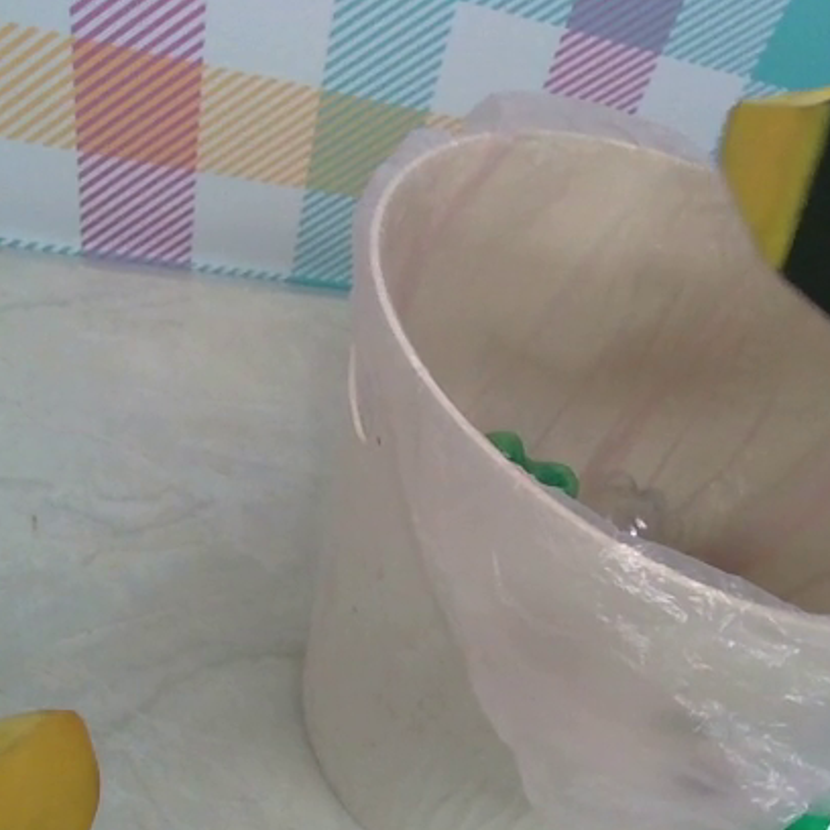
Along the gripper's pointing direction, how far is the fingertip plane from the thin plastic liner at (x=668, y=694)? 8.2 cm.
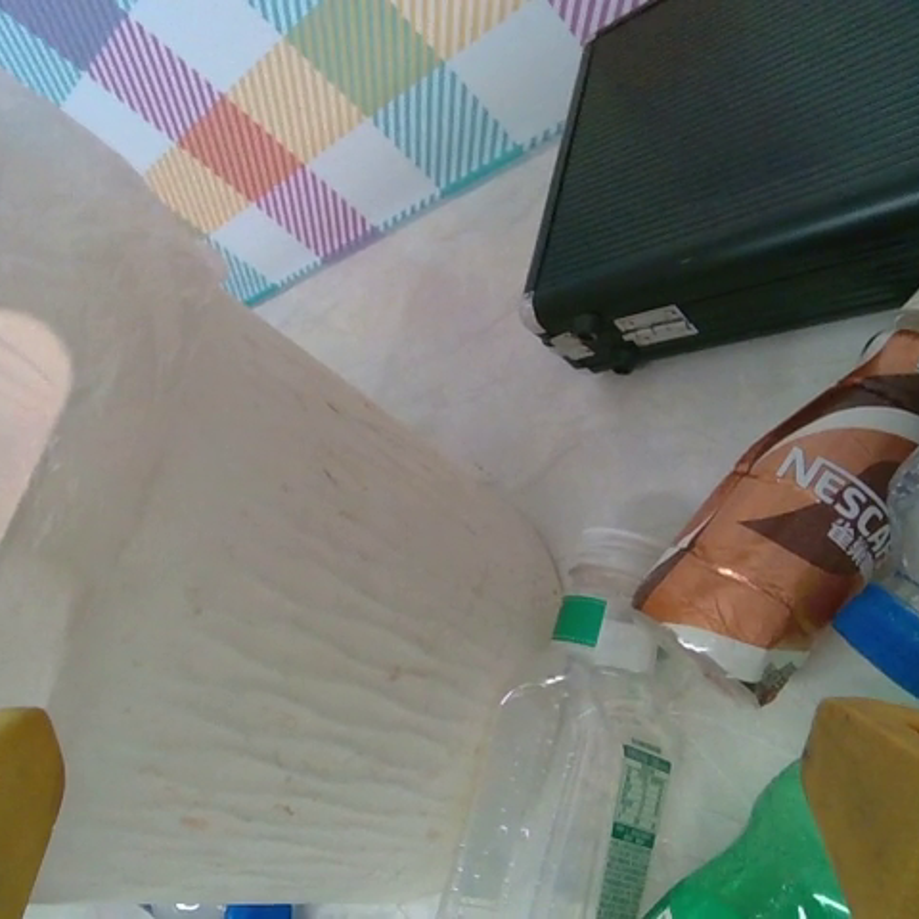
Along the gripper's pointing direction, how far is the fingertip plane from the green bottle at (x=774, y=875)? 6.3 cm.
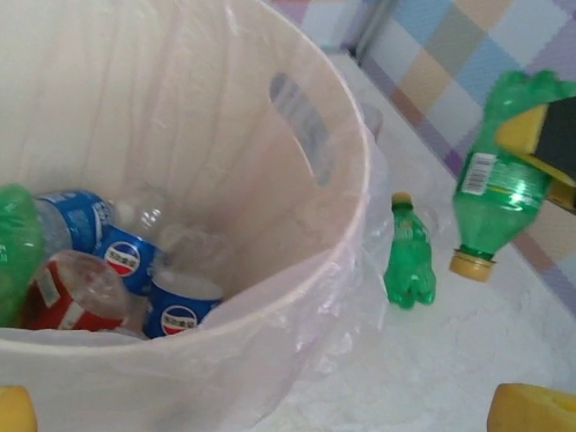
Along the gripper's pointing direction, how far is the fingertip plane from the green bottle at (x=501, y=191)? 24.1 cm.
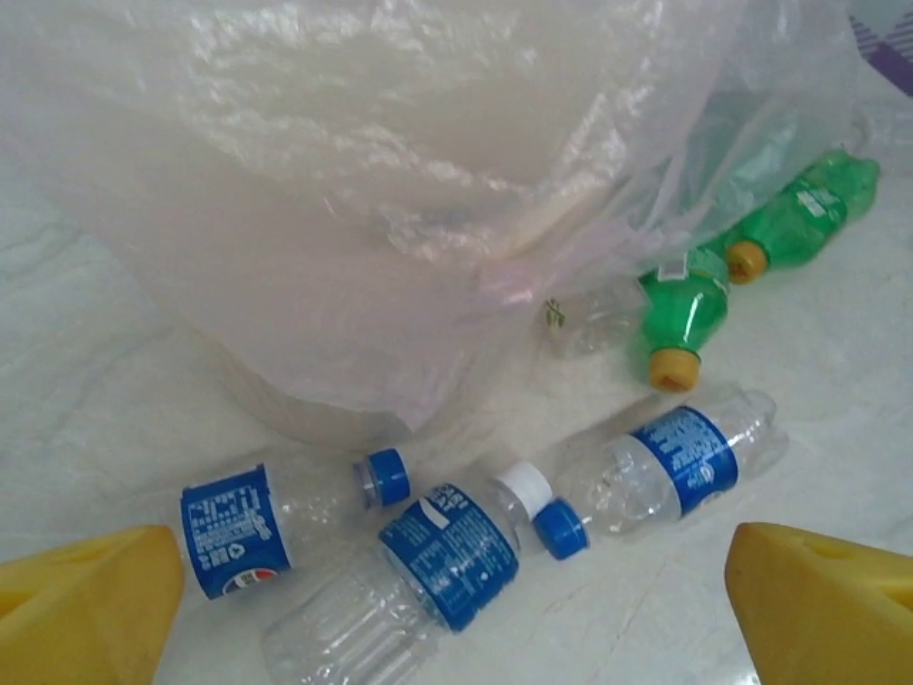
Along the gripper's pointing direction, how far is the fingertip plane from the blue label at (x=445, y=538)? 13.2 cm.
